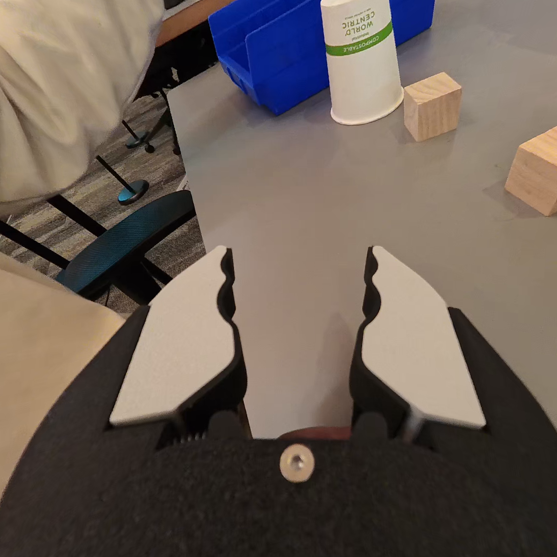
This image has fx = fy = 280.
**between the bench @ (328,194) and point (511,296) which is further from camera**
bench @ (328,194)

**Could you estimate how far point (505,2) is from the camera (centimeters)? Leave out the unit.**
34.7

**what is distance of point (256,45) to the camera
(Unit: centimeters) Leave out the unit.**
32.5

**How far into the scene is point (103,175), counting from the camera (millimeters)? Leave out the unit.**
2499

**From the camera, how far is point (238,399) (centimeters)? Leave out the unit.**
7.9

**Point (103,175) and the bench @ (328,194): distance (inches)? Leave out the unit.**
110.5

